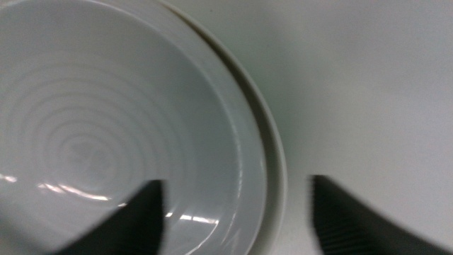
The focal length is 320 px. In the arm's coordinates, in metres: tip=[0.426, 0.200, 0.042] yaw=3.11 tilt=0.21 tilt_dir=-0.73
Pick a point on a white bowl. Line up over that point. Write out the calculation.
White bowl: pixel (126, 113)
Where the gripper would land: (253, 168)
Error right in the picture ≈ -0.069 m
Error up in the picture ≈ 0.029 m
Picture right, in the arm's axes = (cos(yaw), sin(yaw)) = (cos(3.11), sin(3.11)) = (-1.000, 0.032)
Picture up, in the arm's axes = (-sin(yaw), cos(yaw)) = (-0.032, -1.000)
Move = error right * picture right + error up * picture up = -0.069 * (-1.000, 0.032) + 0.029 * (-0.032, -1.000) = (0.068, -0.031) m
Goal = tip + move = (0.426, 0.200) + (0.068, -0.031) = (0.494, 0.169) m
Distance to move = sqrt(0.068^2 + (-0.031)^2) = 0.075 m
Lined up before moving (within 0.02 m)? 0.075 >= 0.02, so no
